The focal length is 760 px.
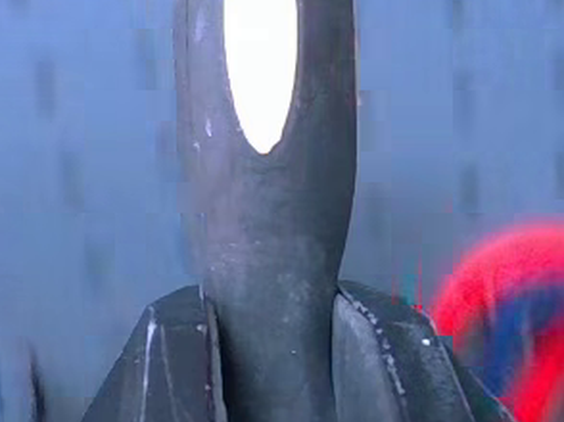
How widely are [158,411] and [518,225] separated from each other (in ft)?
0.48

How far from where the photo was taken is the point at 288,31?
9.2cm

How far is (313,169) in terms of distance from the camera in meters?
0.09

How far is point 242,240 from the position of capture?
91 mm

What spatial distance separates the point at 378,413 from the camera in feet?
0.25

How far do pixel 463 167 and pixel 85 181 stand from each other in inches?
3.71

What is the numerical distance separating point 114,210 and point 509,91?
10.2 cm

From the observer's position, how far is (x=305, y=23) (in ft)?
0.30

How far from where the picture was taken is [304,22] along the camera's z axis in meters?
0.09

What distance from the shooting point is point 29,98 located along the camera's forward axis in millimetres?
181

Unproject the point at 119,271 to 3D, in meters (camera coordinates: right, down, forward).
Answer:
(-0.041, 0.015, 0.188)

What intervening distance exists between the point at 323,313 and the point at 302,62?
1.19 inches

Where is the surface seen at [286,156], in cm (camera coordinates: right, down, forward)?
(0.0, -0.6, 9.1)

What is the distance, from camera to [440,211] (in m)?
0.20

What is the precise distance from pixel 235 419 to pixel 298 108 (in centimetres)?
3.8

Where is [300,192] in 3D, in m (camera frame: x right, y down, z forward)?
(0.002, -0.002, 0.091)

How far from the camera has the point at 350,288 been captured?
95 mm
